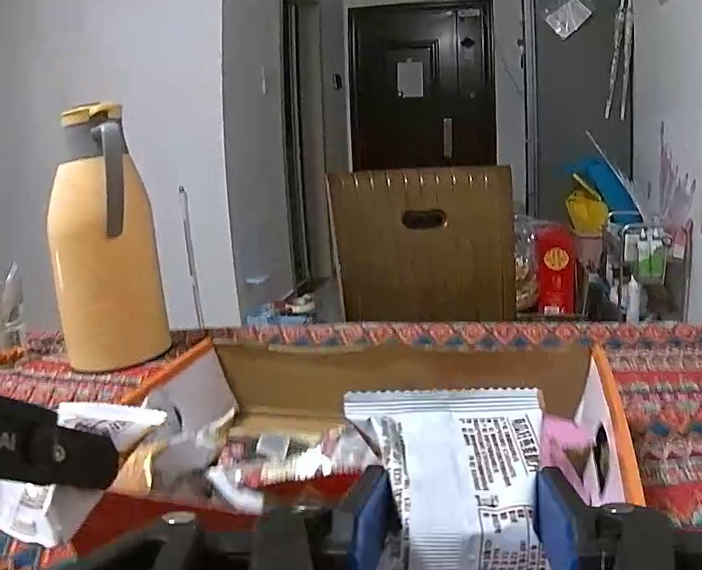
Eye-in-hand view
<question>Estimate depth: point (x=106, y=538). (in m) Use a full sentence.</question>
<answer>In camera coordinates, point (x=106, y=538) has a depth of 0.301 metres.</answer>
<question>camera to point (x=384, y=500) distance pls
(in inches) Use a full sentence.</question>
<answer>Along the camera's viewing axis, point (x=384, y=500) is 4.8 inches out.</answer>
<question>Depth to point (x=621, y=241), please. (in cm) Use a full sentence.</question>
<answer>Point (x=621, y=241) sits 190.9 centimetres from the camera.</answer>
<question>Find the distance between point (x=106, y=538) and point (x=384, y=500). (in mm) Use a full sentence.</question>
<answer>Between point (x=106, y=538) and point (x=384, y=500), the distance is 253 millimetres.</answer>
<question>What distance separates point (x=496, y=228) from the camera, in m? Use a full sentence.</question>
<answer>From the lens, point (x=496, y=228) is about 1.222 metres away.</answer>
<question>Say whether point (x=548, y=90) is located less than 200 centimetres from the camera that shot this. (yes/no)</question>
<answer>No.</answer>
